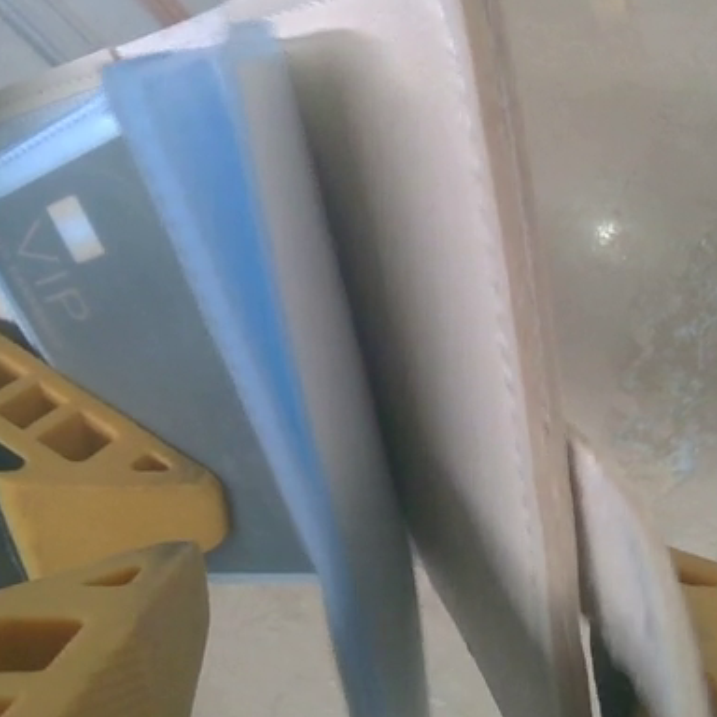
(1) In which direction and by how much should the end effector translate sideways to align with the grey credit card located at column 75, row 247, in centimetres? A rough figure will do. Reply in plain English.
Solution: The left/right gap between the gripper fingers and the grey credit card located at column 75, row 247 measures 6 cm left.
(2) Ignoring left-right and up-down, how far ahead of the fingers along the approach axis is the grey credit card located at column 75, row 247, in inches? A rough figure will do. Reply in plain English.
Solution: Counting only the direction the gripper points, the grey credit card located at column 75, row 247 is ahead of the jaw tips by 2 in.
